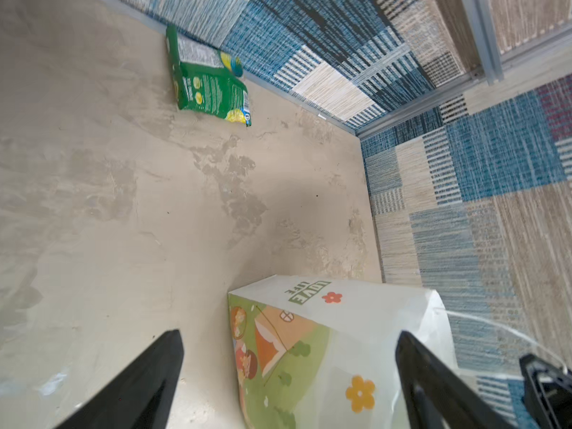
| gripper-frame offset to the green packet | Left 12.7 centimeters, then up 7.3 centimeters, then forward 39.2 centimeters. |
